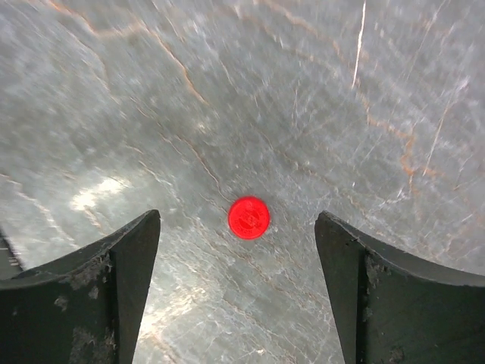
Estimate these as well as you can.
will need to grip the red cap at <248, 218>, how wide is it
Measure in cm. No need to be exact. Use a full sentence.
The breadth of the red cap at <248, 218> is about 3 centimetres.

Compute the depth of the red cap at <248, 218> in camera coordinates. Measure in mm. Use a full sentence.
Relative to the camera, the red cap at <248, 218> sits at a depth of 219 millimetres.

